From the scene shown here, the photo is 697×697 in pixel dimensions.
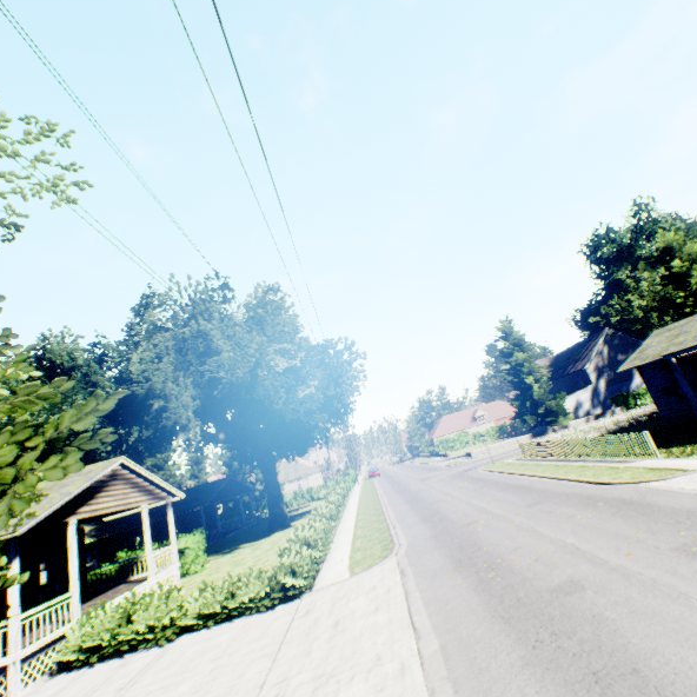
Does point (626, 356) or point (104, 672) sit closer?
point (104, 672)

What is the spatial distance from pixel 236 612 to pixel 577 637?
401 inches

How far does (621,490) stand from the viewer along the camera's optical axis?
13.9 meters

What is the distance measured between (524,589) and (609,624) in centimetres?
232

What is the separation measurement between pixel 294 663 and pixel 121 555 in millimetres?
20904

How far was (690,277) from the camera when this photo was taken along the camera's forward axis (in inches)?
1353

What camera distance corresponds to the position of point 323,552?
16.3 m

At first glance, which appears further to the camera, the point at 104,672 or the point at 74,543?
the point at 74,543

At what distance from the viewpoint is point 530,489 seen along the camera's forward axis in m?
18.9

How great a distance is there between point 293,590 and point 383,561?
3239 millimetres

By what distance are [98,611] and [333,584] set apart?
25.9 feet

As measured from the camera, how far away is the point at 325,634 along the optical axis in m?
9.22

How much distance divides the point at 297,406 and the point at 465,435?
5845cm

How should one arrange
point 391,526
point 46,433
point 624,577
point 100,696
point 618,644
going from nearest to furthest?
point 46,433 < point 618,644 < point 624,577 < point 100,696 < point 391,526

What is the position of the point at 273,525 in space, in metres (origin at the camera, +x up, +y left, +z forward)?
(-14.92, 6.28, 32.07)

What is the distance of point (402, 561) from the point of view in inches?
523

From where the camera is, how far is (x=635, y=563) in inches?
323

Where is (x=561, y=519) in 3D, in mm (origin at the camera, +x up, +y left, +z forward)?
(-5711, -7074, 12596)

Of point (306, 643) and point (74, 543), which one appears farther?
point (74, 543)

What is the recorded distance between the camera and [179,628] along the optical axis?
12.4m

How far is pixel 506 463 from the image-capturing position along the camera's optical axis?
3083 cm

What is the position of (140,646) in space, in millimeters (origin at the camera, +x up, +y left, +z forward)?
(-9315, 6479, 12011)

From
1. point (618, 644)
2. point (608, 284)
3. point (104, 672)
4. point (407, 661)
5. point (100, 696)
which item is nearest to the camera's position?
point (618, 644)
